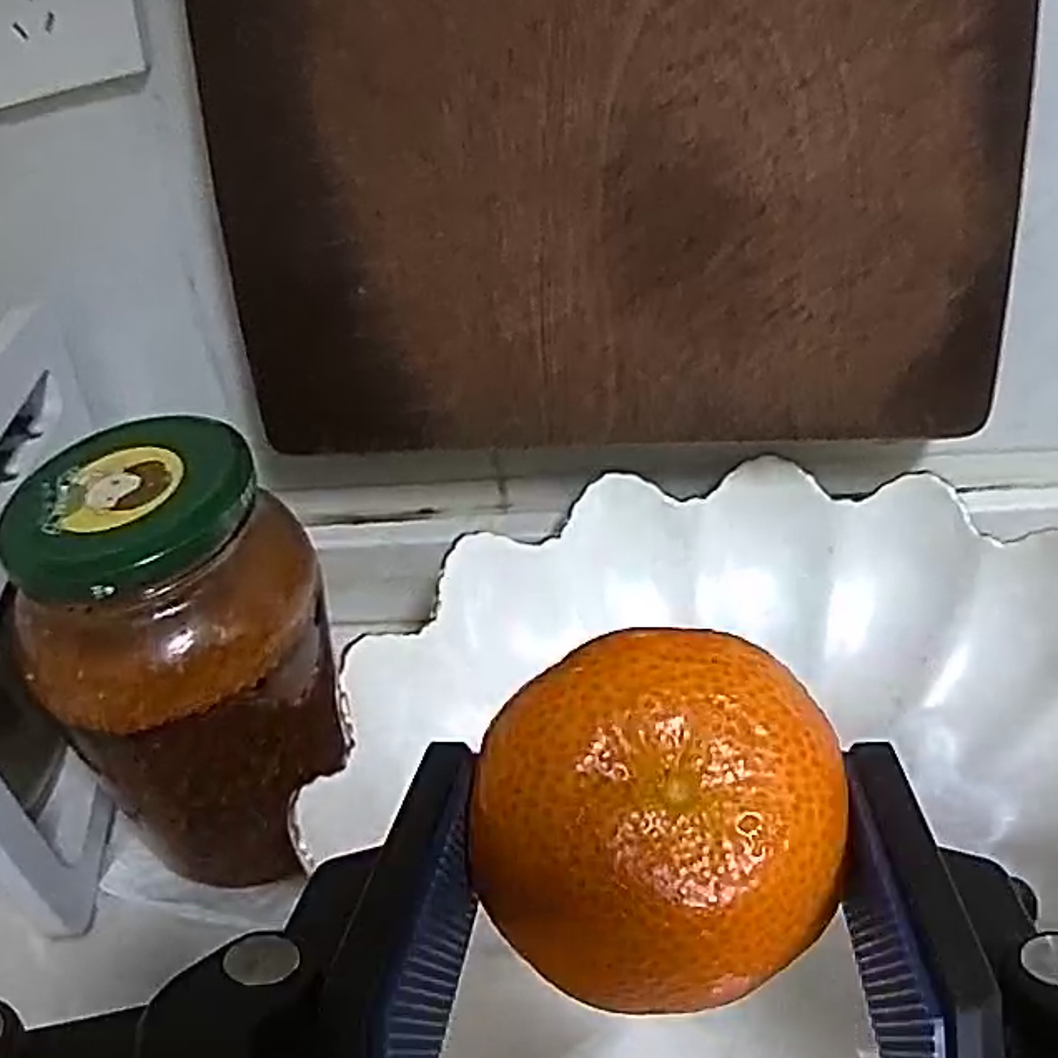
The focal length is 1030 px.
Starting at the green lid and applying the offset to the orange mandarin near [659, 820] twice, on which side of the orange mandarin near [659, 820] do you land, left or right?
right
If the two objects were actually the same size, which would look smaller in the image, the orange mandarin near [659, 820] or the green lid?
the green lid
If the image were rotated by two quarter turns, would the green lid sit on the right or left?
right
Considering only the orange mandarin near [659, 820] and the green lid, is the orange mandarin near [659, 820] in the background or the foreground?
the foreground
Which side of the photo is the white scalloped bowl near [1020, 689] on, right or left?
right
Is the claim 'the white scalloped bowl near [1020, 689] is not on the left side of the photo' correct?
yes
